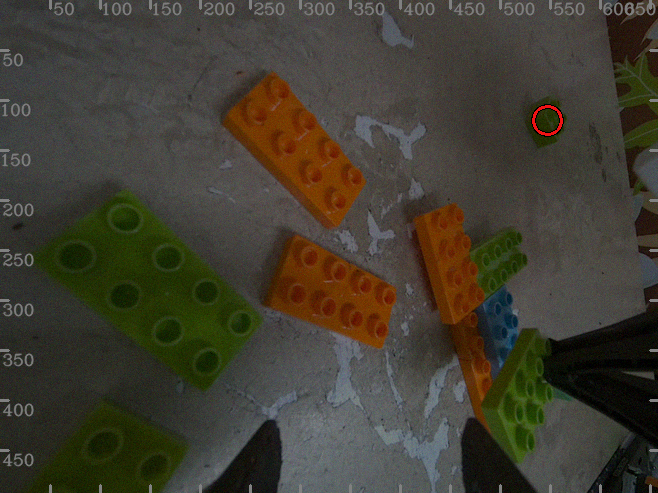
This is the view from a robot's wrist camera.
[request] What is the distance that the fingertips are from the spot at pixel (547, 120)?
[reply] 314 millimetres
